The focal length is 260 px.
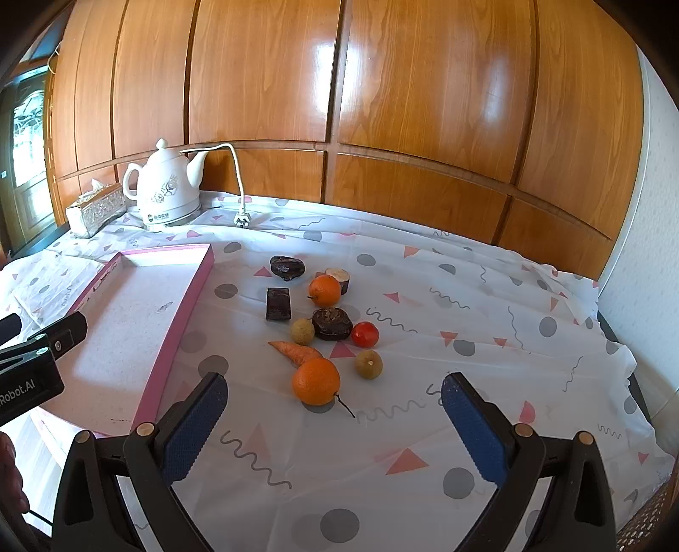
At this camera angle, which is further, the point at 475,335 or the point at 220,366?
the point at 475,335

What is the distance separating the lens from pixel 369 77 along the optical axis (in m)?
0.359

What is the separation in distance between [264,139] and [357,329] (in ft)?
1.512

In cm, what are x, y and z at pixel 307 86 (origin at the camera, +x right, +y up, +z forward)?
(-5.2, 41.6, 39.3)

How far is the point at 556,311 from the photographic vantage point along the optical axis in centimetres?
35.5

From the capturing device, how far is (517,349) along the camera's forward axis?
0.938 ft

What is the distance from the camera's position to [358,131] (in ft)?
1.420

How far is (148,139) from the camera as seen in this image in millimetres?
510

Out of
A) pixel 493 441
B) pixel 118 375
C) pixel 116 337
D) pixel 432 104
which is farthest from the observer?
pixel 432 104

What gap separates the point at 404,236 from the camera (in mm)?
478

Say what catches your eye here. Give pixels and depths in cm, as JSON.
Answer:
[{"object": "carrot", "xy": [296, 352], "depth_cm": 24.2}, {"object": "patterned tablecloth", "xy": [495, 375], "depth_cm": 25.2}, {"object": "shallow pink-rimmed tray", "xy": [195, 289], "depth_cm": 29.3}, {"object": "red tomato", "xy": [364, 333], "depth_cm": 26.7}]

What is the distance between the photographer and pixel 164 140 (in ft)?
1.317

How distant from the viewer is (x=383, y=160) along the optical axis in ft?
1.504

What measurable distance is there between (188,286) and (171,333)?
0.222 ft

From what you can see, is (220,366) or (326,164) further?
(326,164)

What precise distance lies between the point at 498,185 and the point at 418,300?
328 mm

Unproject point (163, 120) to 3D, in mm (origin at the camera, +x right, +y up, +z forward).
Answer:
(-461, 476, 472)

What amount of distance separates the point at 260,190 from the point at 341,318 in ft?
1.382
